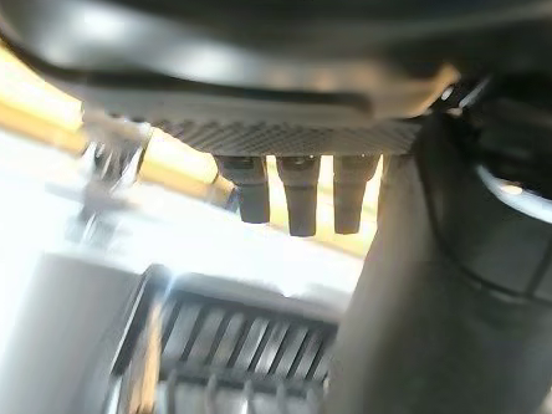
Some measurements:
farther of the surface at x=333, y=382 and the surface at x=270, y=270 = surface at x=270, y=270
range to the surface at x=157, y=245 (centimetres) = 32
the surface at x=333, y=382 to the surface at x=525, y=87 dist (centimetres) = 6
